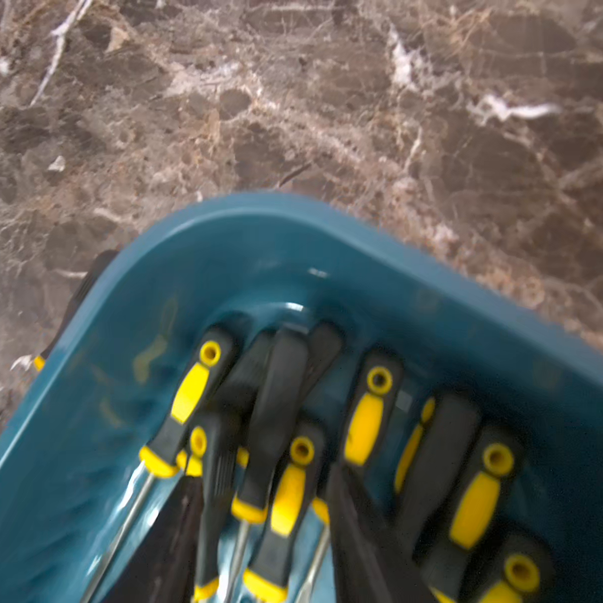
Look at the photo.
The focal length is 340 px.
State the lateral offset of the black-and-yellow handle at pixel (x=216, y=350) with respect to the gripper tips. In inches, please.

I'd say 0.8 inches left.

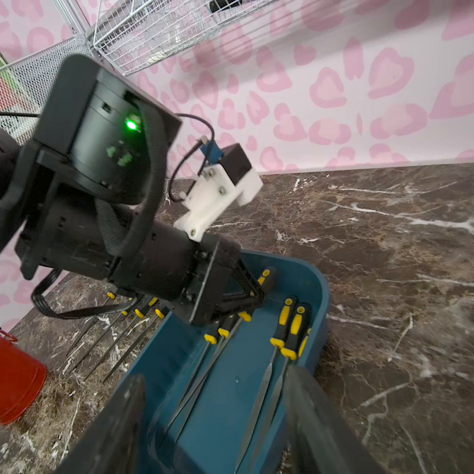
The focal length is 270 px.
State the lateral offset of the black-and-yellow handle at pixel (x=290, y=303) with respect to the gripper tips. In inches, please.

I'd say 3.7 inches right.

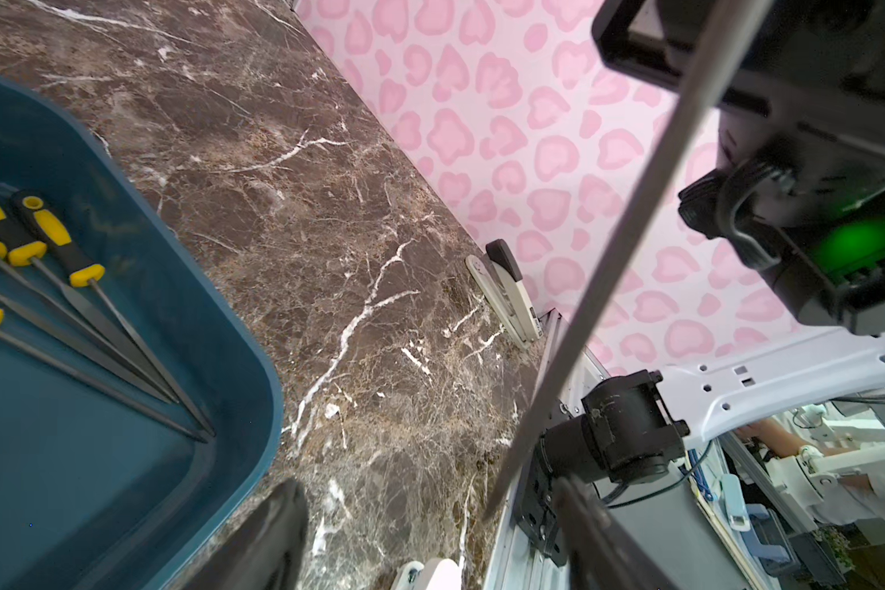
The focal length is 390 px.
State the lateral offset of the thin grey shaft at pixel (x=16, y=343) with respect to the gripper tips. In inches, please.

I'd say 8.3 inches left.

